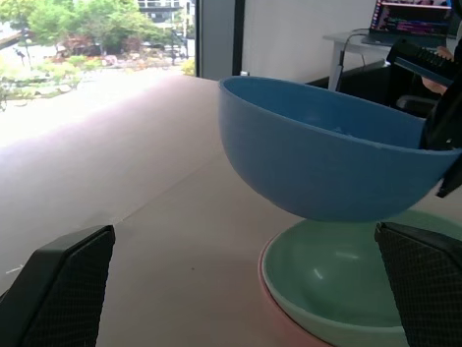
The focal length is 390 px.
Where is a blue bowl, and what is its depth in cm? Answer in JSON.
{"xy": [331, 156], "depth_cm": 19.4}
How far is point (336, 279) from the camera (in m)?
0.289
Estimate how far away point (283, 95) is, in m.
0.320
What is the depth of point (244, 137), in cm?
22.2
